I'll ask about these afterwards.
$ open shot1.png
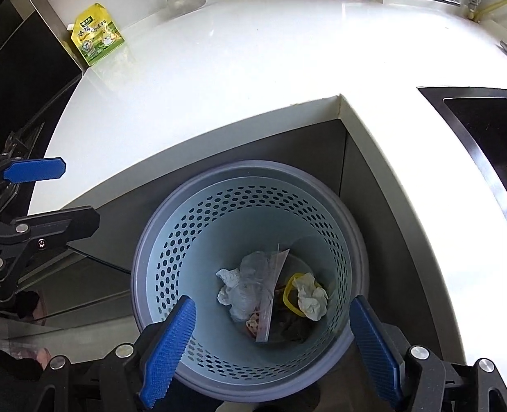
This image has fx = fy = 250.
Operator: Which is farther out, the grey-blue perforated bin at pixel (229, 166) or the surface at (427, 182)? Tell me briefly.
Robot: That would be the grey-blue perforated bin at pixel (229, 166).
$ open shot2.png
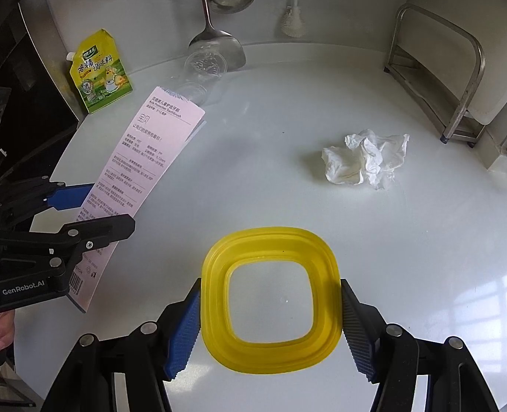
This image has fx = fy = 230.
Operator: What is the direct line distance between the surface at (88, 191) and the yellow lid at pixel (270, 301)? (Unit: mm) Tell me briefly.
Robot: Around 175 millimeters, point to point.
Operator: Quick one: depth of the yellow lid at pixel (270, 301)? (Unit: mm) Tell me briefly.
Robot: 163 millimeters, roughly.
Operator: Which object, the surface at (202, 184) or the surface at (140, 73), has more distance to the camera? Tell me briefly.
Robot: The surface at (140, 73), it's more distant.
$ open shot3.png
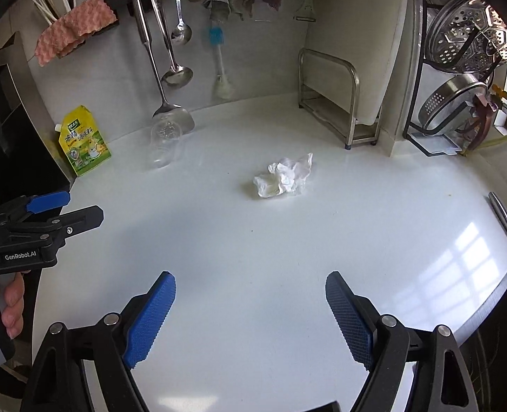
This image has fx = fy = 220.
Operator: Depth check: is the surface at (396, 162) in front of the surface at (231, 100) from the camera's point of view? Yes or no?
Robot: Yes.
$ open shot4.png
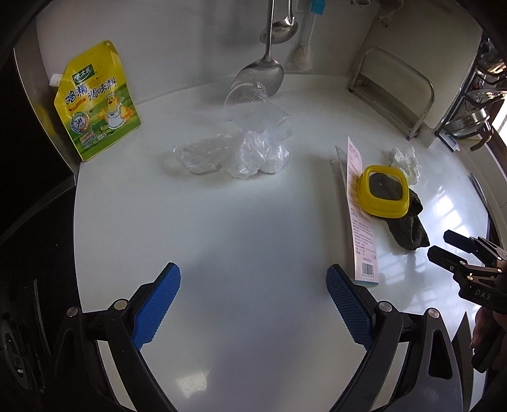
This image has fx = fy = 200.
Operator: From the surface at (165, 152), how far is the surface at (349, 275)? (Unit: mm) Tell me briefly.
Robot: About 282 millimeters apart.
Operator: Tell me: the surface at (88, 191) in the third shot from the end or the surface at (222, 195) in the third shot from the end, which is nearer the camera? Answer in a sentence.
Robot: The surface at (88, 191) in the third shot from the end is closer.
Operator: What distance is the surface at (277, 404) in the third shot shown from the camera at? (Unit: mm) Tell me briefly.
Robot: 142 millimeters or so.
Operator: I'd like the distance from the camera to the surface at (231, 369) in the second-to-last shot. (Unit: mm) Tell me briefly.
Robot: Somewhere near 173 millimeters.
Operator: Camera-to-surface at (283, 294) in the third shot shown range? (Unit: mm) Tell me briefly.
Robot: Depth: 223 millimeters.
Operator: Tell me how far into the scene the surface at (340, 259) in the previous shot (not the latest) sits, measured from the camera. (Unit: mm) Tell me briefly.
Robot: I'd say 243 millimeters.
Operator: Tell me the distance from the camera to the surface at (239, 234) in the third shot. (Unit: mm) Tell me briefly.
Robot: Somewhere near 283 millimeters.
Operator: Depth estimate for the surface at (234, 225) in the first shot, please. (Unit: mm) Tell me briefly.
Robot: Looks like 432 millimeters.
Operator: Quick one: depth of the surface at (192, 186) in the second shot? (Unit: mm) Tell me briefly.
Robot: Somewhere near 232 millimeters.
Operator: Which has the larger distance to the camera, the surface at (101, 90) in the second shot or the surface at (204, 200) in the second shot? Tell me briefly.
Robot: Probably the surface at (101, 90) in the second shot.
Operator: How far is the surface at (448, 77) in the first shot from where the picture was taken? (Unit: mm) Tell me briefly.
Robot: Roughly 265 millimeters.
